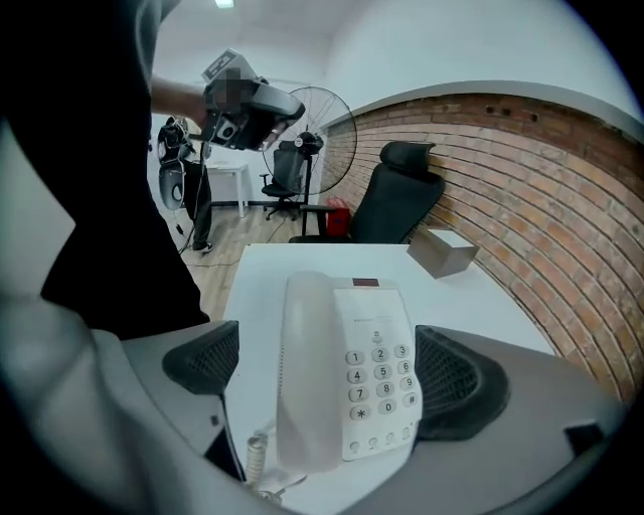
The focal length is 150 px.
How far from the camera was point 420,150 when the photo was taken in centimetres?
54.5

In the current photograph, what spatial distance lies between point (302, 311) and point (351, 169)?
1.667 metres

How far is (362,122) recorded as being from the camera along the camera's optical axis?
1177mm

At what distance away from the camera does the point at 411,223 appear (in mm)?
653

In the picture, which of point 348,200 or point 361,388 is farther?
point 348,200

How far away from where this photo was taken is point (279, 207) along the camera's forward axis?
7.908 ft

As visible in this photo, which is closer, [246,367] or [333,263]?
[246,367]

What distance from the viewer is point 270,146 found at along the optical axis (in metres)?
0.208

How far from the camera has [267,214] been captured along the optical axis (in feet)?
7.730

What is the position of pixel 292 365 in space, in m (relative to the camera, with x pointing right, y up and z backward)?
(-0.026, -0.095, -0.112)

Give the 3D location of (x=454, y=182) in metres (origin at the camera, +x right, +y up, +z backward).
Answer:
(0.607, 0.330, -0.539)

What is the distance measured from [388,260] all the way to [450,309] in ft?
0.651

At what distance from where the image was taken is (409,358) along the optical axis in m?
0.148

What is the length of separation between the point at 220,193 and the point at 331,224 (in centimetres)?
212.1

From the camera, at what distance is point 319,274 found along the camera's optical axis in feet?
0.641

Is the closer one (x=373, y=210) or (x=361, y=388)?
(x=361, y=388)

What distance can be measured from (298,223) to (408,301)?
6.896ft

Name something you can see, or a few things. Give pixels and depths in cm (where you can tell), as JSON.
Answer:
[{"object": "coiled cord", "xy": [256, 458]}, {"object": "keypad", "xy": [374, 378], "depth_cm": 13.1}]
